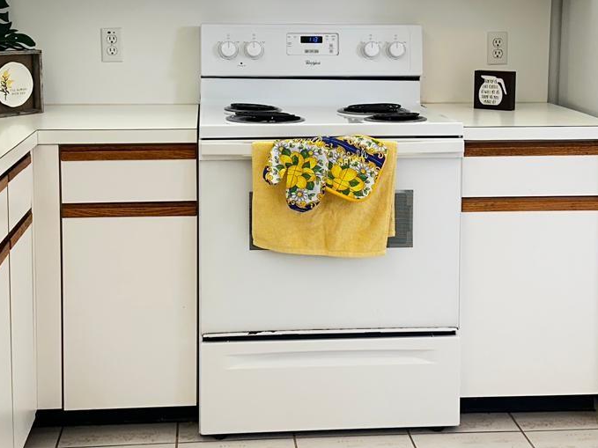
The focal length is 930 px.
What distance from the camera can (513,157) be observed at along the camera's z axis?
107 inches

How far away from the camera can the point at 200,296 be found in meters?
2.70

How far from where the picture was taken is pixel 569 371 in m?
2.89

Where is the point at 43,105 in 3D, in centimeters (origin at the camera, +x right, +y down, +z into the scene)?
(-86, -40, 313)

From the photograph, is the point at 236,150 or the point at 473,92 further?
the point at 473,92

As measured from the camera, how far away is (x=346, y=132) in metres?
2.62

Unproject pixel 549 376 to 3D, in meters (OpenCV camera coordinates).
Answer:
(0.76, 0.45, 2.89)

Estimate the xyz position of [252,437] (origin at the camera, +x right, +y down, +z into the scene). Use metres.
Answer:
(-0.14, 0.61, 2.80)

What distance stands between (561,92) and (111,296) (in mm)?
1700

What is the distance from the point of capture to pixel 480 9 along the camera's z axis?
10.7 feet

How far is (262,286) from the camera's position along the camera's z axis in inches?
105

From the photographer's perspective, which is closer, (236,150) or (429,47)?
(236,150)

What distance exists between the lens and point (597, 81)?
292 cm

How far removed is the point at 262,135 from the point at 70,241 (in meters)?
0.63

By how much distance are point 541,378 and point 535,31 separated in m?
1.23

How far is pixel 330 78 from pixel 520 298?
3.16 ft

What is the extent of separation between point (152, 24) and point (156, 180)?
2.48ft

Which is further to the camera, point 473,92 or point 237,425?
point 473,92

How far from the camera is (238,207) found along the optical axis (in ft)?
8.64

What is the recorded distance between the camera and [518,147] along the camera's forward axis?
107 inches

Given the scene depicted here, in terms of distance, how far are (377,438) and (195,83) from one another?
131cm
